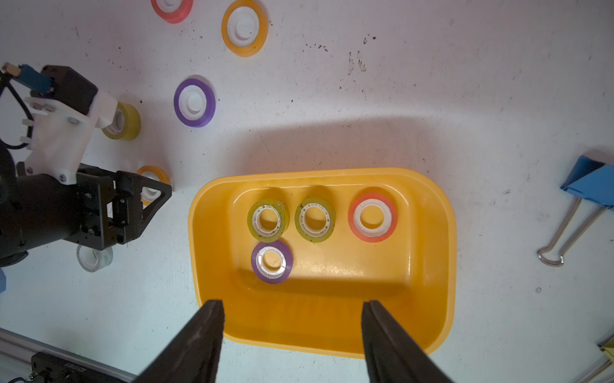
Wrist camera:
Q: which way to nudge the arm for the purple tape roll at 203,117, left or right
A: Left.
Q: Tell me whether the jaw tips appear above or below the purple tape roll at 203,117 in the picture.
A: Below.
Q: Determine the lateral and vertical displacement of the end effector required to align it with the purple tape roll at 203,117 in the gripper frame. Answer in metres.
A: Left by 0.120 metres, up by 0.046 metres.
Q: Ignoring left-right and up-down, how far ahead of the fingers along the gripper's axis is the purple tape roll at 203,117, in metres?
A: About 0.211 metres.
